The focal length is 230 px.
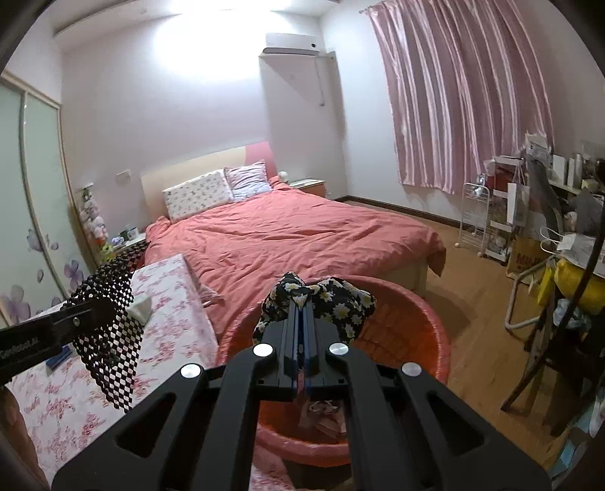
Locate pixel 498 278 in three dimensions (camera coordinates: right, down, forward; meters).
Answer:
(1.345, 0.223, 1.163)

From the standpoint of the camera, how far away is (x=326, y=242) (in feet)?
3.38

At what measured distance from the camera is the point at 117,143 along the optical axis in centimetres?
162.9

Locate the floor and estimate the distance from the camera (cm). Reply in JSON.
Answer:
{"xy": [480, 287], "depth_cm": 115.8}

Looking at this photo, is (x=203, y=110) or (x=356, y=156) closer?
(x=203, y=110)

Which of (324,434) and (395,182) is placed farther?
(395,182)

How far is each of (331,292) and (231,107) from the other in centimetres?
265.4

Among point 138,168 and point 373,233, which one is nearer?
point 373,233

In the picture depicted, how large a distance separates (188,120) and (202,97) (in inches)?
11.51

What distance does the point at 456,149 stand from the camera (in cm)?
160.7

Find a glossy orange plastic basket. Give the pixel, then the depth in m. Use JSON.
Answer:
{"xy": [416, 317], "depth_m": 0.269}

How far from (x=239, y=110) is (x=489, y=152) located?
2.49 metres

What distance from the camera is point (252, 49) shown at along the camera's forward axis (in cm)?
198.0

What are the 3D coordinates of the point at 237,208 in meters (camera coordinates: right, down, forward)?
(-0.561, -0.331, 1.959)

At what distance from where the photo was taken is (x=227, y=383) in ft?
0.19

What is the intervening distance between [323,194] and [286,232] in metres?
1.45

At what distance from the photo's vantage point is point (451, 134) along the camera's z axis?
5.166 ft

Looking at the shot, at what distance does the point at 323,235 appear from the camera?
112.8 centimetres

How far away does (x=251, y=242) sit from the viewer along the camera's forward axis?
1.23m
